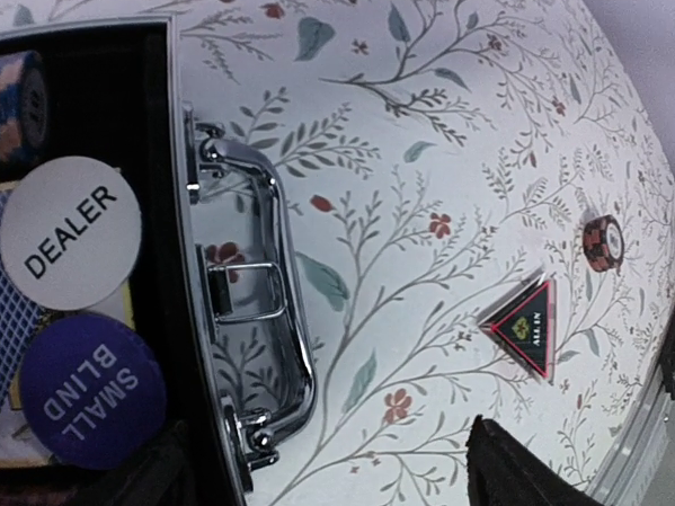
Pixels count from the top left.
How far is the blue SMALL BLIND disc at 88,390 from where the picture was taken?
Around 8.7 cm
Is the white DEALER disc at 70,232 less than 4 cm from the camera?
No
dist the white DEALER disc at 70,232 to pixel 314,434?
Around 11.5 cm
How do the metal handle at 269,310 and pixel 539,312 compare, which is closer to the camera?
The metal handle at 269,310
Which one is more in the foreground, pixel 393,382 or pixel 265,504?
Pixel 265,504
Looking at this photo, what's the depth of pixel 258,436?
Around 11.0 cm
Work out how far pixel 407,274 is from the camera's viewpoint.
Around 17.2 cm
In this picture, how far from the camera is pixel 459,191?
Around 19.3 cm
